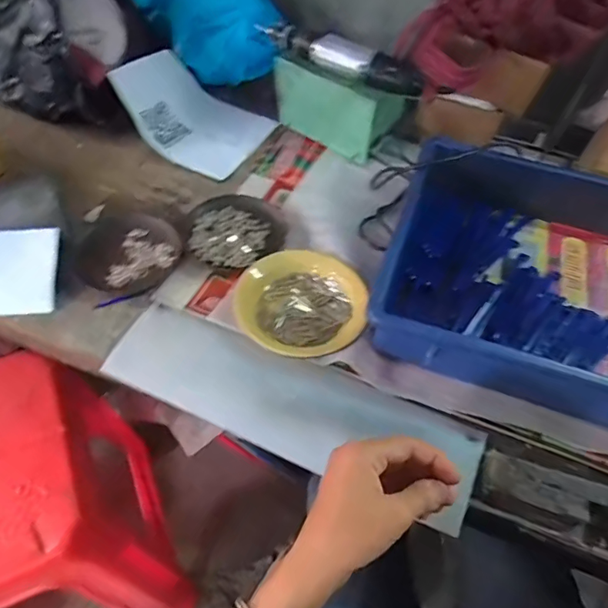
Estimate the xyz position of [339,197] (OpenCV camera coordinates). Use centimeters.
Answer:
(4.3, -13.1, 59.9)

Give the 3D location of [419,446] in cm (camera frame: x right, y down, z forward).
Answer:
(8.3, 10.2, 34.7)

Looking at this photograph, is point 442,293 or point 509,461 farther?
point 442,293

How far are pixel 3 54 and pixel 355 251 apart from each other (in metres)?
0.495

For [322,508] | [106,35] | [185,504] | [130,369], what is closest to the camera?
[322,508]

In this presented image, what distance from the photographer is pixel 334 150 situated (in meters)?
0.671

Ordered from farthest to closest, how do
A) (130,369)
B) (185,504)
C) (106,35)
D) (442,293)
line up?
(185,504)
(106,35)
(442,293)
(130,369)

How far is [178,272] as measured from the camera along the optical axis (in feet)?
1.708

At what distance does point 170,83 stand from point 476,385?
1.794 ft

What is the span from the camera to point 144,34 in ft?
2.364

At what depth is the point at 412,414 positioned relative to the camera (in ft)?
1.447

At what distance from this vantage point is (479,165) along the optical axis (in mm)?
567

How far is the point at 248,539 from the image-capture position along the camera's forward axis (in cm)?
91.9

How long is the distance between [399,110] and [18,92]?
484 millimetres

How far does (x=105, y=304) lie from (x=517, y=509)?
42.5 cm

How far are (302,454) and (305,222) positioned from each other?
26.9 cm

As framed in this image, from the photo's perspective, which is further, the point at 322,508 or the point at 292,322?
the point at 292,322

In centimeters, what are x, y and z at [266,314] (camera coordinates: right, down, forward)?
(-3.9, 1.1, 50.3)

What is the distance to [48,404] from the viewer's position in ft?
1.953

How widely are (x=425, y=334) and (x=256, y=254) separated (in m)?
0.212

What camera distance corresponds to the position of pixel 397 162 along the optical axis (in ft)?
2.055

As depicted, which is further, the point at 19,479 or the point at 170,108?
the point at 170,108

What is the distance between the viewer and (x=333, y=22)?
76.1 cm
